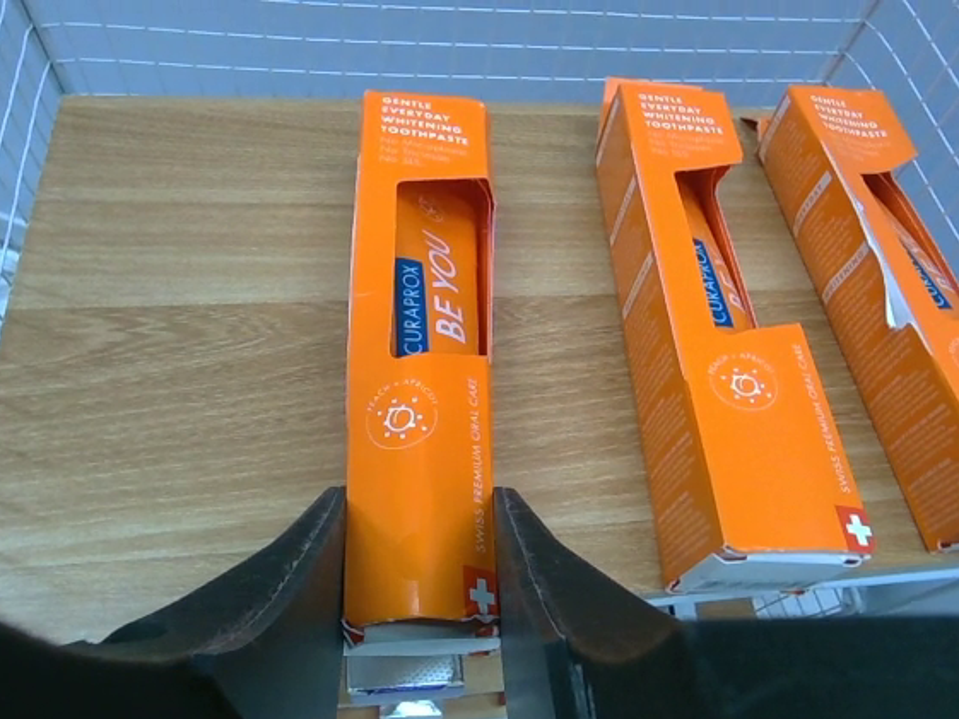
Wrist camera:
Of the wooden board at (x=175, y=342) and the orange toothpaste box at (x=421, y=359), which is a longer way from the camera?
the wooden board
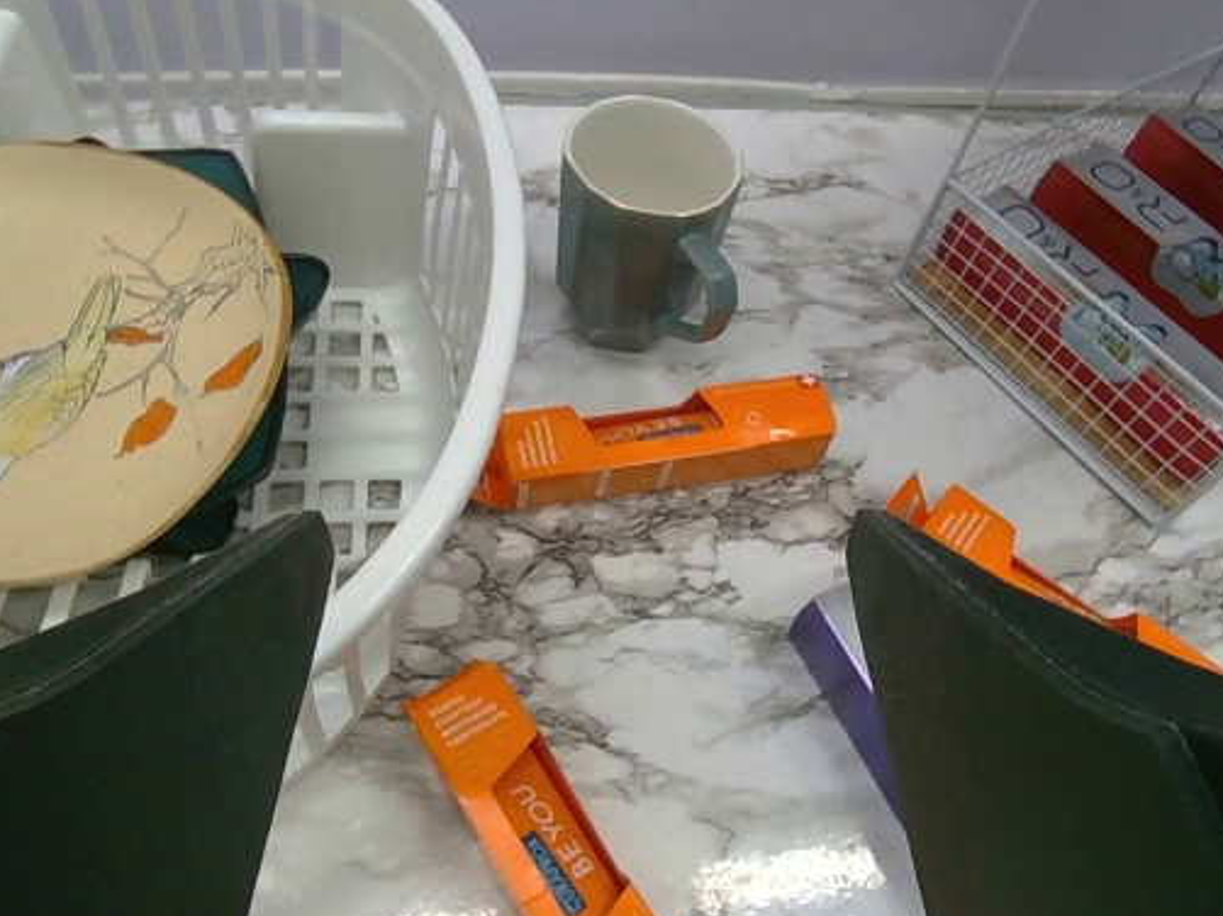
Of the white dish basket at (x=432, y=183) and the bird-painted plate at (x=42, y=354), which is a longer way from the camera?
the white dish basket
